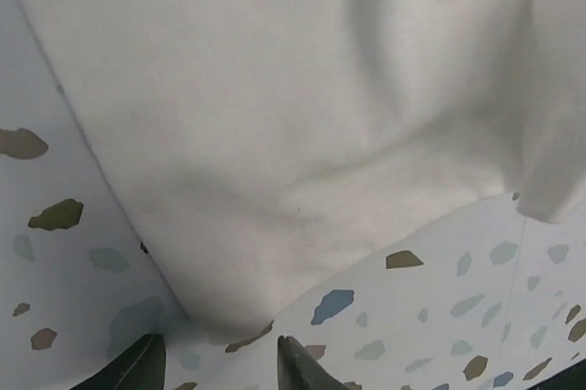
the white cloth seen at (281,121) along-axis offset from the jaw tips - 3.0 cm
the white cloth side-to-side offset from the jaws - 1.8 cm to the right
